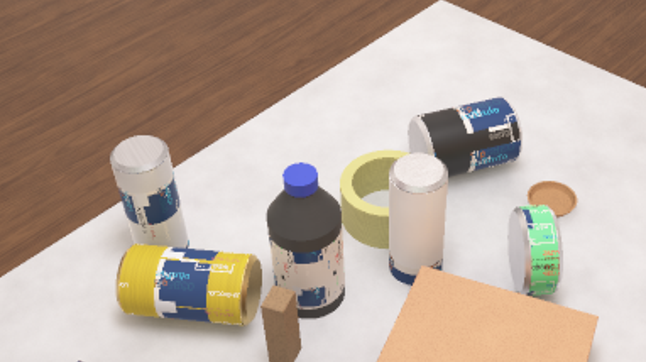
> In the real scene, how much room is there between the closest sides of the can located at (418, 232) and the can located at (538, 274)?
roughly 6.7 centimeters
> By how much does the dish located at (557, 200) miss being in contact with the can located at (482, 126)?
roughly 3.5 centimeters
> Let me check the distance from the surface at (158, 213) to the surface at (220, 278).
roughly 9.8 centimeters
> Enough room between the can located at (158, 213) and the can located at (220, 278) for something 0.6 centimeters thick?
yes
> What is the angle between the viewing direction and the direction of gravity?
roughly 47 deg
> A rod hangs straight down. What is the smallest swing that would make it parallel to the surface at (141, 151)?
roughly 90 deg
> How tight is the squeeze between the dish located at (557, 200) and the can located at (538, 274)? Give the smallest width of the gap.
roughly 4.9 centimeters
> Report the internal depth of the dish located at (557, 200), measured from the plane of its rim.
roughly 0.6 centimeters
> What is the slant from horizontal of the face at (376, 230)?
roughly 90 deg
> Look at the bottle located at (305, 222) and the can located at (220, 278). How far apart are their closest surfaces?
roughly 1.2 centimeters
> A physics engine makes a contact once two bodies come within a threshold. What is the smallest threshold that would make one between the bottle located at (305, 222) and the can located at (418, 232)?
roughly 4.7 centimeters
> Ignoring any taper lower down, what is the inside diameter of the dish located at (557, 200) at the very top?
roughly 4.9 centimeters
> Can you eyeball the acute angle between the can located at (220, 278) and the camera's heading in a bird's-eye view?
roughly 77 deg
